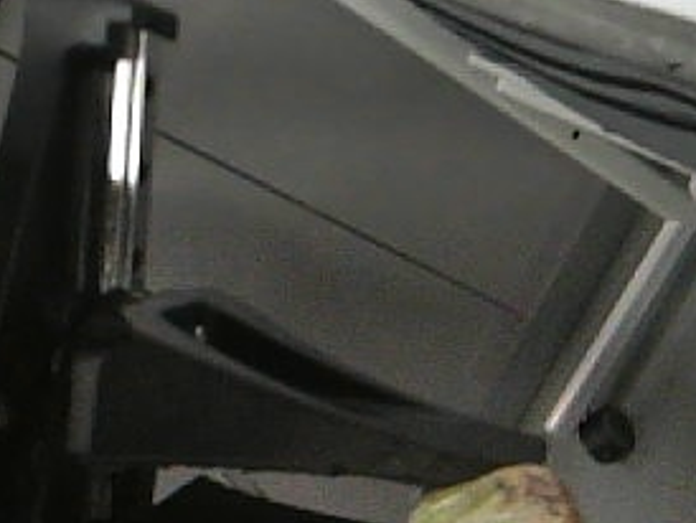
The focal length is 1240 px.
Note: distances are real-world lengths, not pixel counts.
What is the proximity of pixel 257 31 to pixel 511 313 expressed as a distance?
0.45 metres

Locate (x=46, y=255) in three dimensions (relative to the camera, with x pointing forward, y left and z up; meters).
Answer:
(0.207, 0.048, 0.001)

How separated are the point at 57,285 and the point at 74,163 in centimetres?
2.1

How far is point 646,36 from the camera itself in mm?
356

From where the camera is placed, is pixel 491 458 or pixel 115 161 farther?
pixel 115 161

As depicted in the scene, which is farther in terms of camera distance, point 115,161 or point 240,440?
point 115,161

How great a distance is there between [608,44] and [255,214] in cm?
81.8

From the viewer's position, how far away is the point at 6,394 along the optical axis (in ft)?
0.65

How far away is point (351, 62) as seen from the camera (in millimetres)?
1139

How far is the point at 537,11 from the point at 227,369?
242mm

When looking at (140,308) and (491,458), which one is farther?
(140,308)

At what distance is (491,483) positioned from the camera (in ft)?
0.59

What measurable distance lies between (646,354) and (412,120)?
415 mm

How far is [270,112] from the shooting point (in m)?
1.13

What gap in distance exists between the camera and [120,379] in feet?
0.64

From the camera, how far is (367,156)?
119.1 cm

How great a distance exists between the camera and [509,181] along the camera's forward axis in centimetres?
127.5

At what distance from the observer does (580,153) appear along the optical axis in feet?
3.99

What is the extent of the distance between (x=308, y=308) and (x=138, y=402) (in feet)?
3.45

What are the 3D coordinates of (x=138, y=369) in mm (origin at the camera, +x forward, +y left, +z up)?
(196, 32, -17)

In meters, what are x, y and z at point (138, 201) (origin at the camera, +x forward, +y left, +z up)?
(0.220, 0.036, 0.010)
